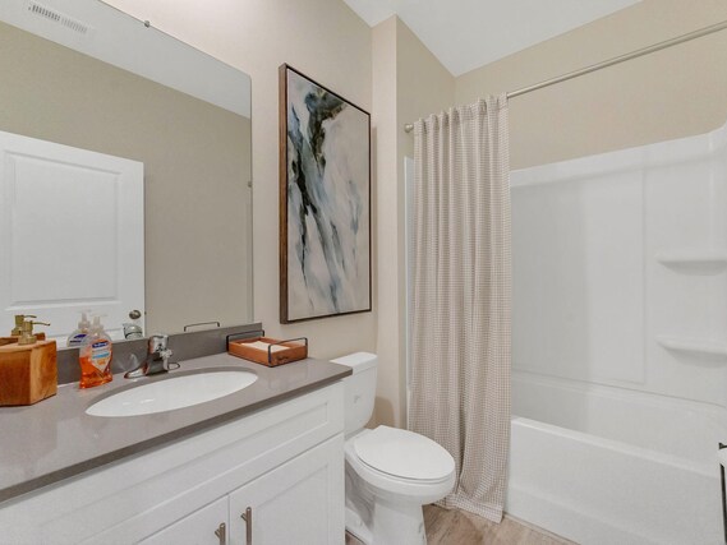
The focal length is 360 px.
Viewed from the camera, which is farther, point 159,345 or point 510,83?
point 510,83

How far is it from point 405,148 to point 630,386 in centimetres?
187

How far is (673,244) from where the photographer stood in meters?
1.86

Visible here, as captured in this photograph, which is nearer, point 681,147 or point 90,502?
point 90,502

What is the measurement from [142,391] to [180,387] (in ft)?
0.36

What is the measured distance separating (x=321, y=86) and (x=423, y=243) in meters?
0.94

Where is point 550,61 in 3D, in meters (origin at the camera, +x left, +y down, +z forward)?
(-1.20, -1.35, 2.23)

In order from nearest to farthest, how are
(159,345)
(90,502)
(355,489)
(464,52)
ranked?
(90,502) < (159,345) < (355,489) < (464,52)

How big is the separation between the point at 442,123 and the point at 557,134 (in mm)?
871

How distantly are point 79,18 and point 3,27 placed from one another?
19cm

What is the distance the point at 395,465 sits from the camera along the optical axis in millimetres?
1386

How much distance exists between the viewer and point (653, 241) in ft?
6.29

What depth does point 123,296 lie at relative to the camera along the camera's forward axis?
3.85 ft

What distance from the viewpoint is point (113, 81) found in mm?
1151

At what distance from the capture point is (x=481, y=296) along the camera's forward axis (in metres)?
1.75

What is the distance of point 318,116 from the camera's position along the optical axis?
1728 millimetres

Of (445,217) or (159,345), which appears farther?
(445,217)

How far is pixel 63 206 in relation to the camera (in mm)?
1058

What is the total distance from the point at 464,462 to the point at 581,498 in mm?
519

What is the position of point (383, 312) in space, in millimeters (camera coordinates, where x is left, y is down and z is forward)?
(-124, 233, 2102)

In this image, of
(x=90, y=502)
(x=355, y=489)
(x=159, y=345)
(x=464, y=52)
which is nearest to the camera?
(x=90, y=502)

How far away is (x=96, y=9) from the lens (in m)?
1.12

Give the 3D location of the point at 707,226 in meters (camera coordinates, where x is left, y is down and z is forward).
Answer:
(-1.78, -0.24, 1.77)
